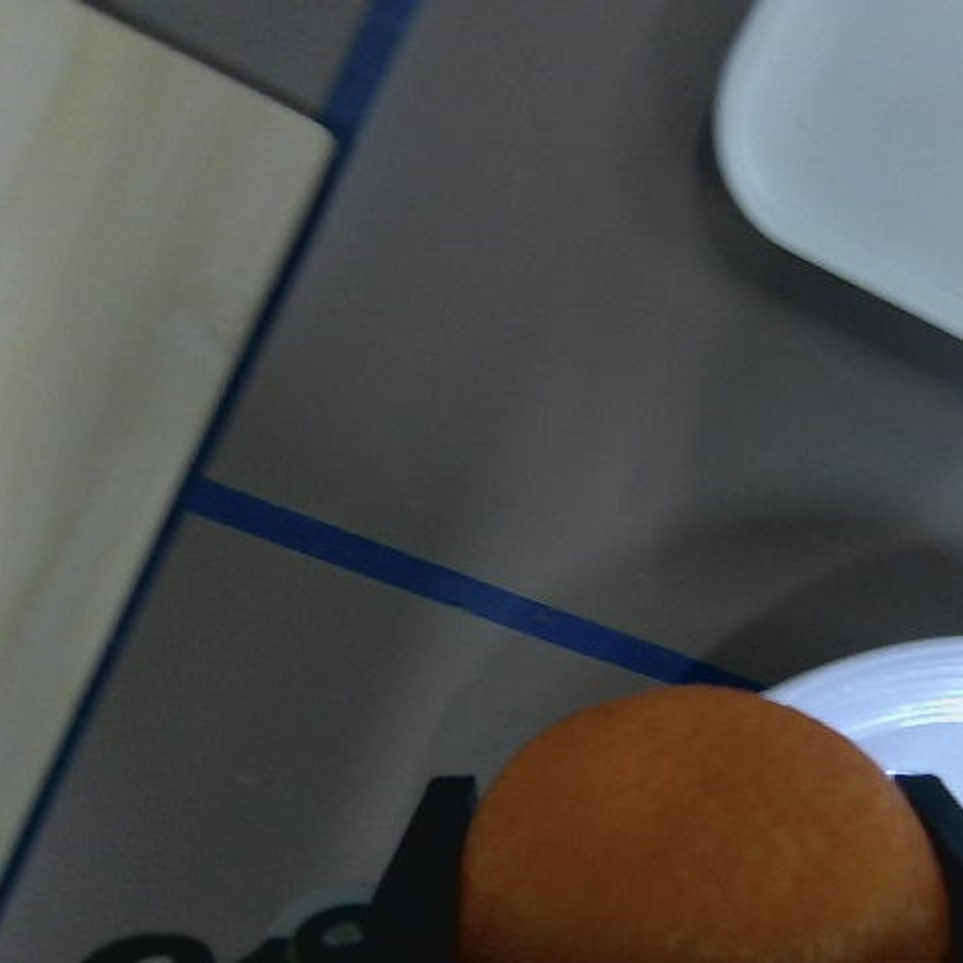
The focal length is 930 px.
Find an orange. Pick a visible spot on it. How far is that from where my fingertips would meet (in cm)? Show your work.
Where the fingertips would meet: pixel (676, 817), depth ≈ 16.0 cm
Orange: pixel (687, 823), depth ≈ 12.0 cm
Ahead = object depth − fingertip depth = 12.0 − 16.0 = -4.0 cm
Right of the fingertips ≈ -0.2 cm
Down from the fingertips ≈ -1.4 cm
Distance = √(ahead² + right² + down²) = √((-4.0)² + (-0.2)² + (-1.4)²) = 4.2 cm
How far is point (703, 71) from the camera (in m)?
0.221
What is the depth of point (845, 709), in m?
0.258
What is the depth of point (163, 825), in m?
0.254
